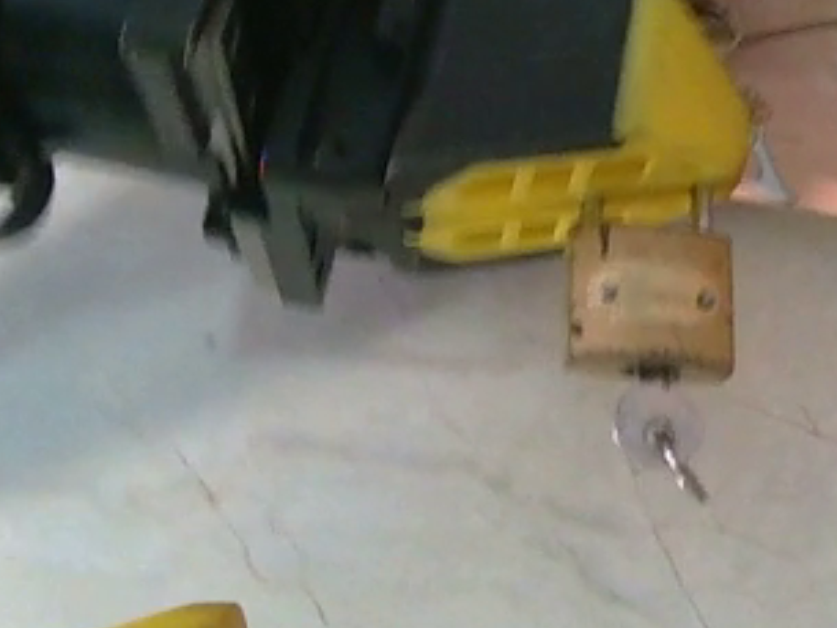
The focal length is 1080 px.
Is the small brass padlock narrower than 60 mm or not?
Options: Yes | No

Yes

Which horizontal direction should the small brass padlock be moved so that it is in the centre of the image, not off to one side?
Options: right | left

left

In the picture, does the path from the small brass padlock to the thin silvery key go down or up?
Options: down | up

down

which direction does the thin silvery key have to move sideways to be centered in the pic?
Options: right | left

left

